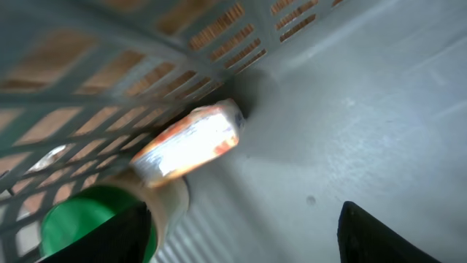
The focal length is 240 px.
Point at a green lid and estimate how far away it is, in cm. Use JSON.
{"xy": [78, 215], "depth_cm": 13.9}
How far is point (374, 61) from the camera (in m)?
0.165
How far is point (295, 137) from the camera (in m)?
0.186
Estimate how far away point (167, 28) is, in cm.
7.8
